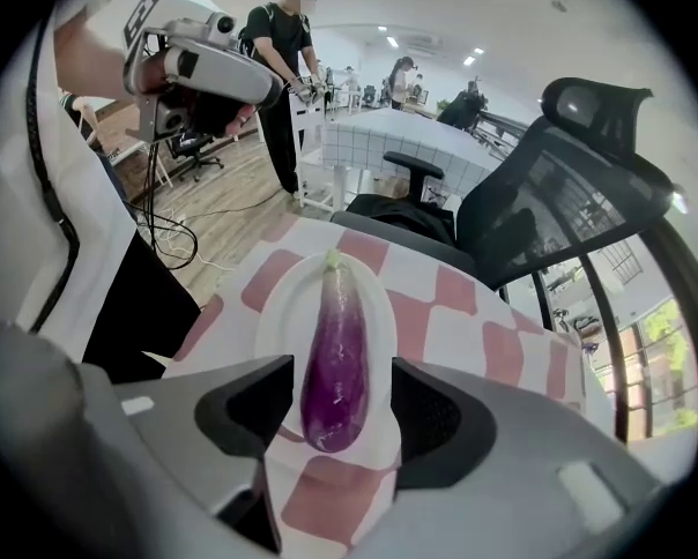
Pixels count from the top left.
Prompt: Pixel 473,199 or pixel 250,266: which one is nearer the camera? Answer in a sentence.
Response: Looking at pixel 473,199 and pixel 250,266, the camera sits closer to pixel 250,266.

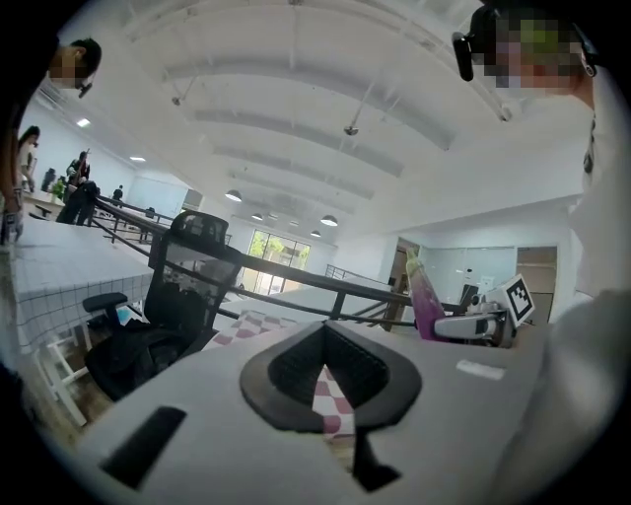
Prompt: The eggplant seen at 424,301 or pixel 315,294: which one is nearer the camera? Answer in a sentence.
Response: Looking at the eggplant seen at 424,301 and pixel 315,294, the camera sits closer to the eggplant seen at 424,301.

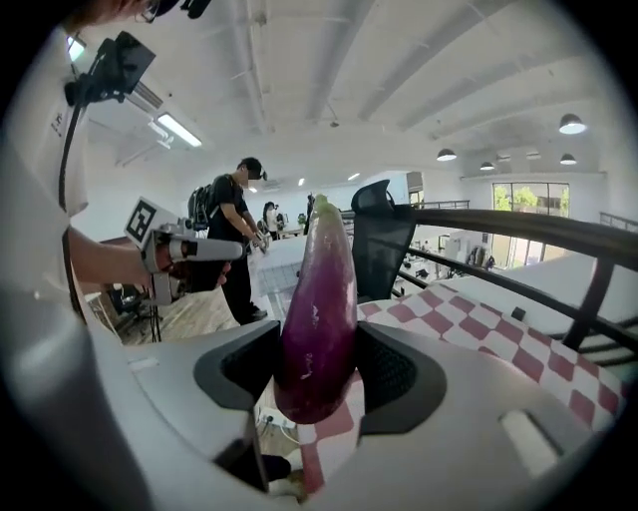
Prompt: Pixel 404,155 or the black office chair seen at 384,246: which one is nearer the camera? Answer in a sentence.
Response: Looking at pixel 404,155 and the black office chair seen at 384,246, the camera sits closer to the black office chair seen at 384,246.

